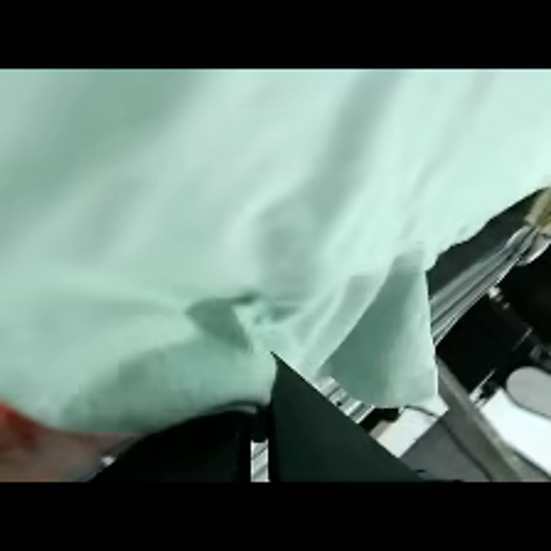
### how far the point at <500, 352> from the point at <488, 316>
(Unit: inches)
That's roughly 1.9 inches.

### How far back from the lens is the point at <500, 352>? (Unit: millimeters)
Maybe 709 millimeters.

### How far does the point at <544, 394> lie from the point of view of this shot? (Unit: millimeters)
The camera is 677 millimeters from the point at <544, 394>.

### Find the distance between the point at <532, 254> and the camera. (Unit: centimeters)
Maybe 95.8 centimeters.

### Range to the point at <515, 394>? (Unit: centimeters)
Roughly 69.0 centimeters from the viewpoint.

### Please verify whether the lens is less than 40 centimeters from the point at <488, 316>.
nope

